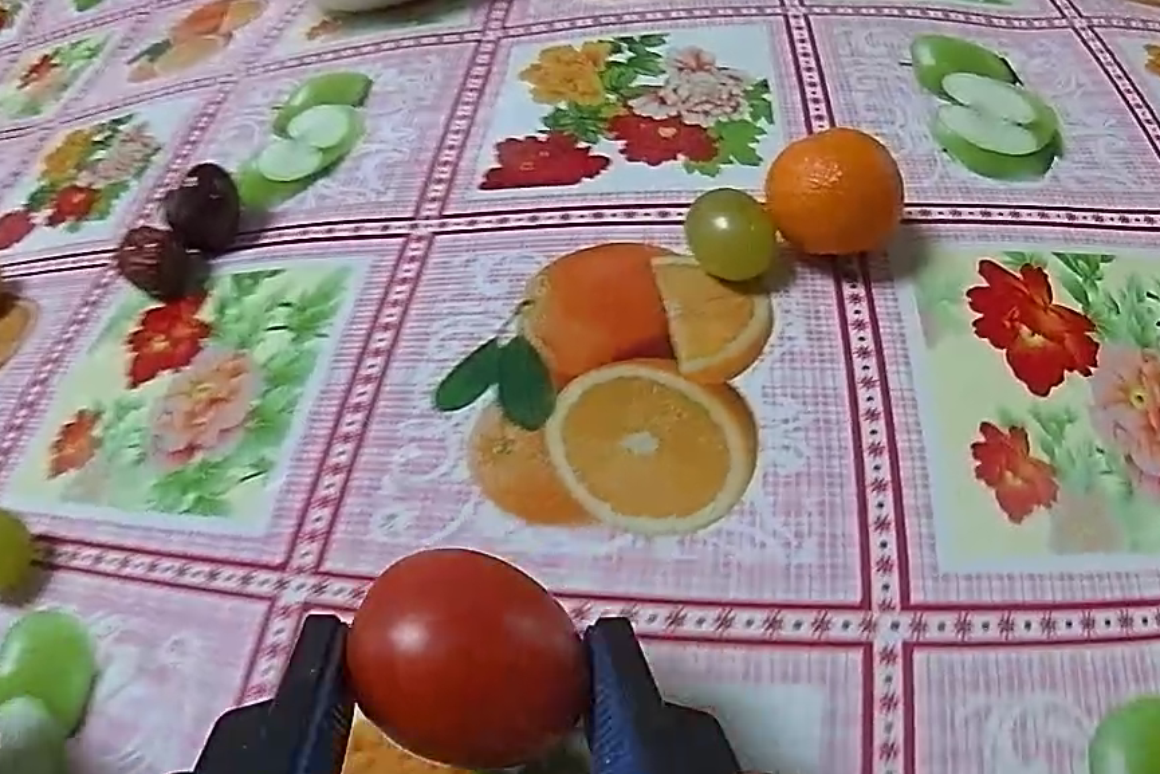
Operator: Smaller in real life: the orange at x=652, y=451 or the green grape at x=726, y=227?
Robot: green grape
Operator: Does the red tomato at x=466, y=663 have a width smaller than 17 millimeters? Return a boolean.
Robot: False
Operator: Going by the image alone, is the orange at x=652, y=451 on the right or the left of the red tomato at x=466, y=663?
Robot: right
